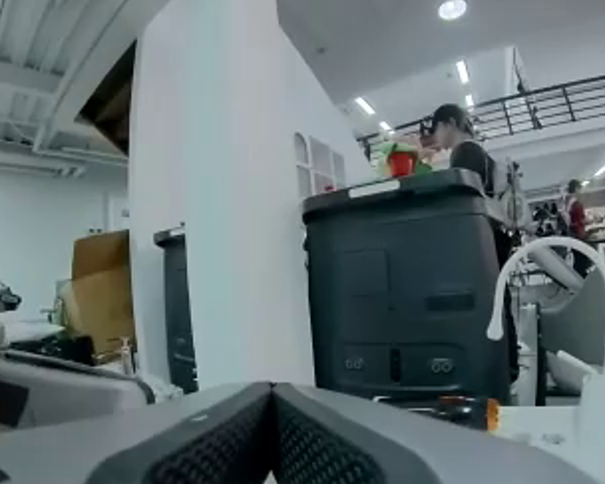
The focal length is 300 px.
Operator: Depth to the surface at (472, 56), please.
Robot: Approx. 4.93 metres
Operator: Compute the depth of the dryer at (464, 413) in camera coordinates.
Robot: Approx. 0.48 metres
Operator: Is the surface at (335, 261) farther from the camera than the surface at (201, 138), or is it the other way around?
Robot: The surface at (335, 261)
Operator: For my depth test, please say which of the surface at (22, 100) and the surface at (508, 46) is the farther object.
Robot: The surface at (508, 46)
Operator: Tell me the distance from the camera to the surface at (102, 190).
Robot: Approx. 3.75 metres
Operator: How far from the camera would you say the surface at (295, 349) is?
Robot: Approx. 0.77 metres
